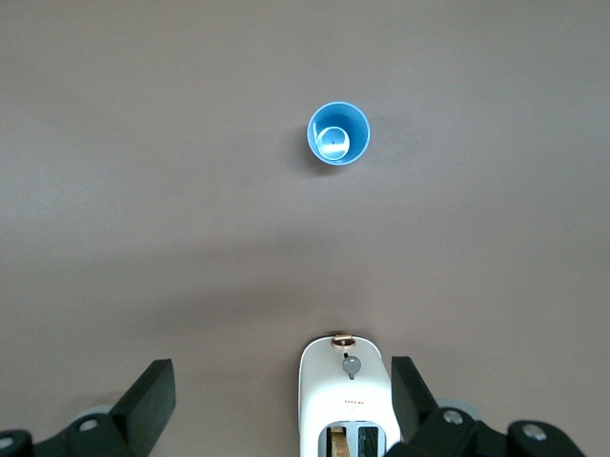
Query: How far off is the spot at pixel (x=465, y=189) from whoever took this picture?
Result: 60.2 cm
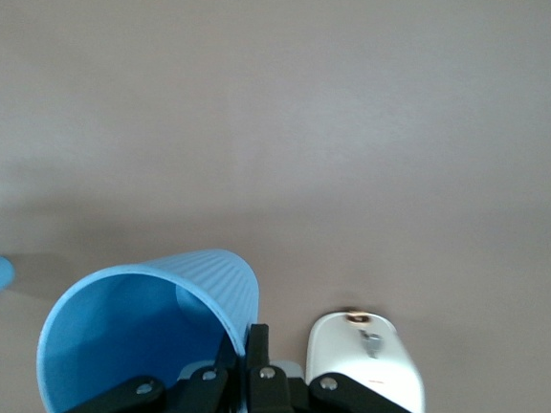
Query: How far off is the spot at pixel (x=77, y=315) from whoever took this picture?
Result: 15.5 cm
